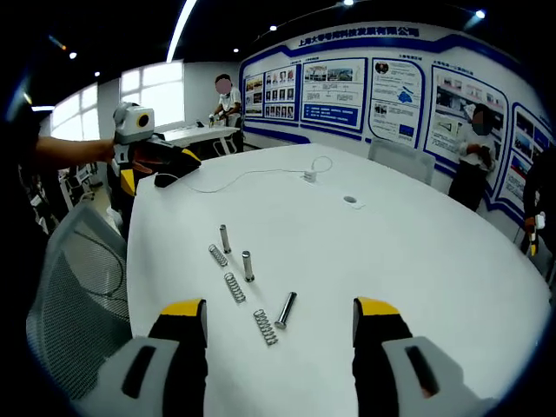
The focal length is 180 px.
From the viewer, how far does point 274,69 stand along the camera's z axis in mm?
2747

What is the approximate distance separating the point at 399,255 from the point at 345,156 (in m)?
0.810

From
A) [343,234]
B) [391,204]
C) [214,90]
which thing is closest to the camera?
[343,234]

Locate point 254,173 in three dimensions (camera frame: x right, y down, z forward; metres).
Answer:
(-0.104, -0.161, 0.690)

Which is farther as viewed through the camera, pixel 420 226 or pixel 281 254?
pixel 420 226

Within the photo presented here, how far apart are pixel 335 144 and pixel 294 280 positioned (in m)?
2.559

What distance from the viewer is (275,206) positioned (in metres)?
0.479

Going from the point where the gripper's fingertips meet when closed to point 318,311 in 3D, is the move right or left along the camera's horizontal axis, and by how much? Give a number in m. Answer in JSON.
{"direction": "right", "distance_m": 0.049}

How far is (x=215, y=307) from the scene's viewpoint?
230mm

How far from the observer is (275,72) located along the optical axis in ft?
9.045

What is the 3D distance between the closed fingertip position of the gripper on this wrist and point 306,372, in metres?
0.131

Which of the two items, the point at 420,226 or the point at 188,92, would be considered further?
the point at 188,92

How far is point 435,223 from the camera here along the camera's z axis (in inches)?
16.87

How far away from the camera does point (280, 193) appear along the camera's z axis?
546 millimetres

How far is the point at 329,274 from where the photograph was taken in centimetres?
29.1

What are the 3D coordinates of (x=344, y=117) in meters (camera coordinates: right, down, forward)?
(0.860, -1.325, 2.135)

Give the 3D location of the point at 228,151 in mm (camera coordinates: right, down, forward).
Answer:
(-696, -848, 2274)

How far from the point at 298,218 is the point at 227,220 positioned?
0.554 feet

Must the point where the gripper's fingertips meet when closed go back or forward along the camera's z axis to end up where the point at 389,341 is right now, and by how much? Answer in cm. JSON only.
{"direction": "back", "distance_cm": 7.4}

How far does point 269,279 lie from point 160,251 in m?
0.236

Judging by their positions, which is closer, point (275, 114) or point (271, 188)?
point (271, 188)

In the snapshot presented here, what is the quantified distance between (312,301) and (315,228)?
0.611 feet

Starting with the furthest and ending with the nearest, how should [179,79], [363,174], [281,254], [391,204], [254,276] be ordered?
1. [179,79]
2. [363,174]
3. [391,204]
4. [281,254]
5. [254,276]

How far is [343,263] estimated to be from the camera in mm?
312

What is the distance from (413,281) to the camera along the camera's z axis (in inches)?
10.31

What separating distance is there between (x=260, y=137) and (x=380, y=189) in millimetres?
3924

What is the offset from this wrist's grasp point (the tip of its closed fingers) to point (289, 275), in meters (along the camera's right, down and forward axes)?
(0.010, 0.038, 0.165)
